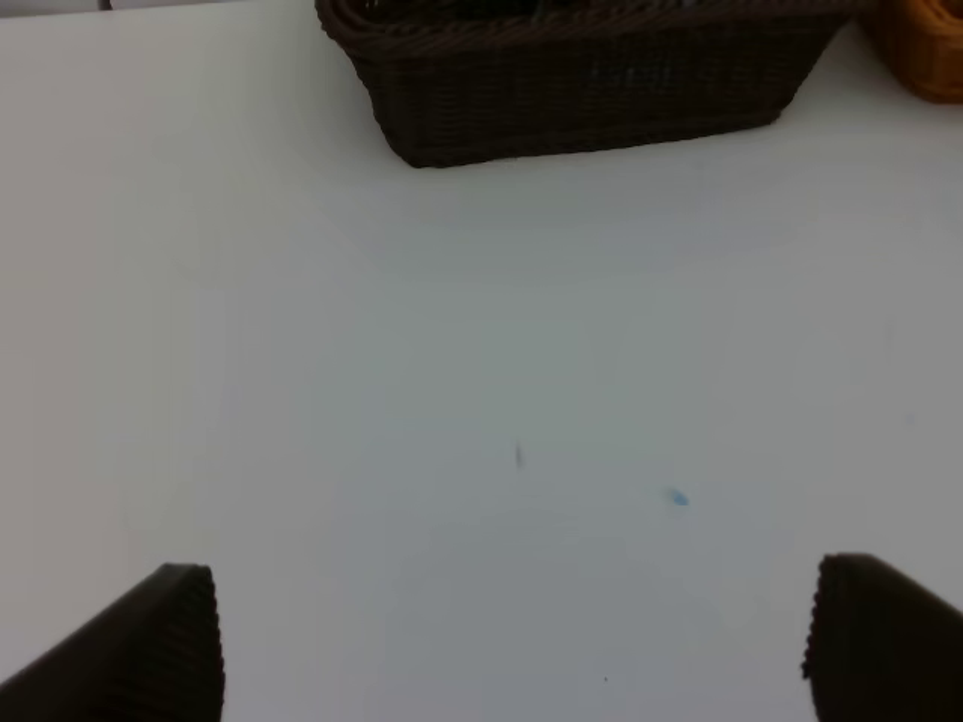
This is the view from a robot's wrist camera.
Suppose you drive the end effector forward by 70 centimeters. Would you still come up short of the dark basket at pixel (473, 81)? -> No.
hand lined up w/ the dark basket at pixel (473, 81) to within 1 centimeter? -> No.
